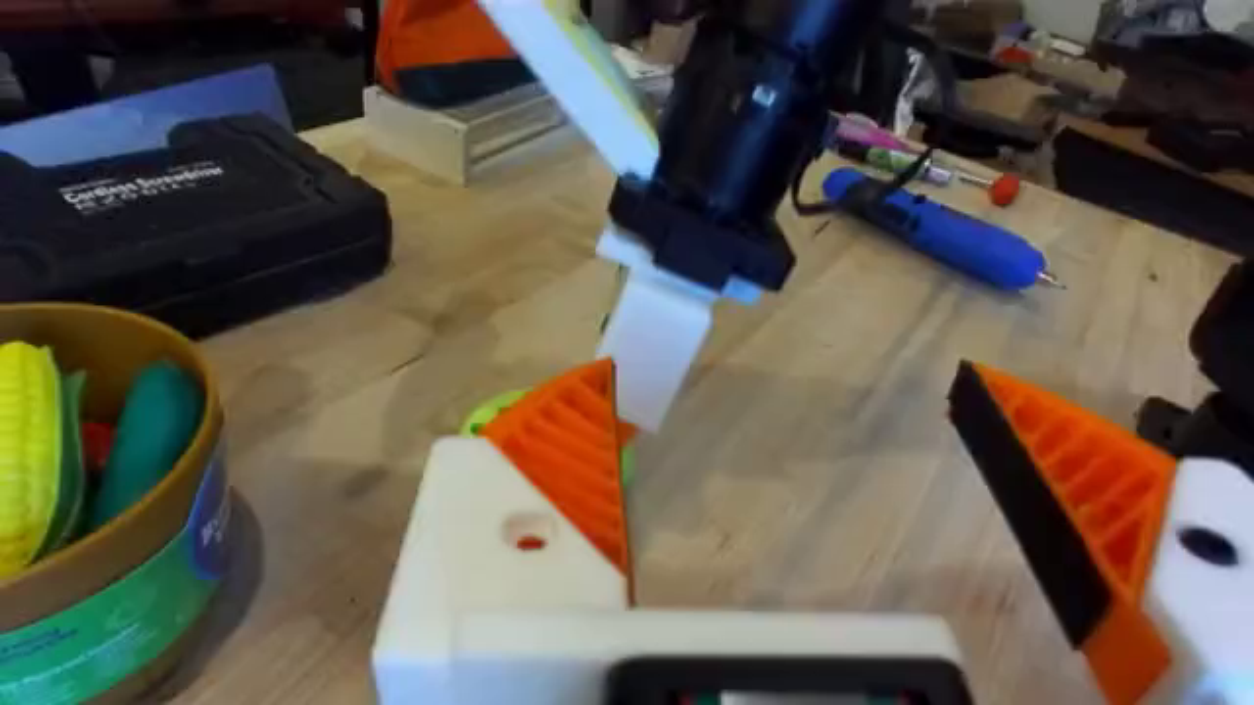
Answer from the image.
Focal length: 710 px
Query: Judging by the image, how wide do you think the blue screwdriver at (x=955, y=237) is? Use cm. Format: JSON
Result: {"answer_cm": 4.1}
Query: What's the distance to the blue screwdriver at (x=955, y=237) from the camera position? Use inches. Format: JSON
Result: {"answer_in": 24.1}
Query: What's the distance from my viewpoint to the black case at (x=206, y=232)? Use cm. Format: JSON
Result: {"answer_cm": 39.2}
